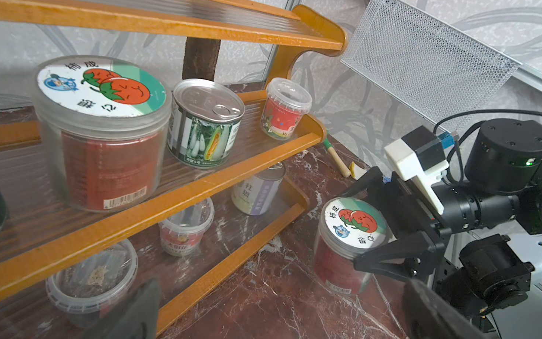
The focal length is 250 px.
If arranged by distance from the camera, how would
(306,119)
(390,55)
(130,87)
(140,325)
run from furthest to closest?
(390,55) > (306,119) > (130,87) > (140,325)

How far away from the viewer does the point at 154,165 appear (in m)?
0.211

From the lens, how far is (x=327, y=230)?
0.964 ft

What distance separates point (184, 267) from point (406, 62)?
68.1 cm

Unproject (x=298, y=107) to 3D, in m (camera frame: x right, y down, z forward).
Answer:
(0.038, -0.079, 0.335)

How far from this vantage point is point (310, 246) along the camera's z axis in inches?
18.19

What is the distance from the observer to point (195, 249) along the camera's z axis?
0.378 meters

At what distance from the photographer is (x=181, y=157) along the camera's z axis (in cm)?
27.0

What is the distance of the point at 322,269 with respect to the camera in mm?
322

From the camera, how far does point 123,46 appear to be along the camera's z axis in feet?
1.777

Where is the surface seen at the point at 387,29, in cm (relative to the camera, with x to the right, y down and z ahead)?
(30.4, -34.0, 61.5)

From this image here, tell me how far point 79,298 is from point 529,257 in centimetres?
57.9

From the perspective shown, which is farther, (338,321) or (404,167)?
(338,321)

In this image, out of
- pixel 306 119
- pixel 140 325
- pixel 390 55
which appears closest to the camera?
pixel 140 325

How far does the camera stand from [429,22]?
1.786 feet

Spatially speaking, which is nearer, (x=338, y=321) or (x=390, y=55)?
(x=338, y=321)

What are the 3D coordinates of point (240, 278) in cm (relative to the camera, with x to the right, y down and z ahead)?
(-4.3, 14.8, 37.4)

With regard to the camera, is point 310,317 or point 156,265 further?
point 310,317

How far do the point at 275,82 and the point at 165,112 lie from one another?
0.201 m

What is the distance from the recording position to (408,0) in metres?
0.627

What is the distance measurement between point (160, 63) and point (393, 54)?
24.00 inches

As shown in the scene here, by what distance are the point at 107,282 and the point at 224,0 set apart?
29.4 centimetres

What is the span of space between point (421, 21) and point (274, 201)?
20.58 inches
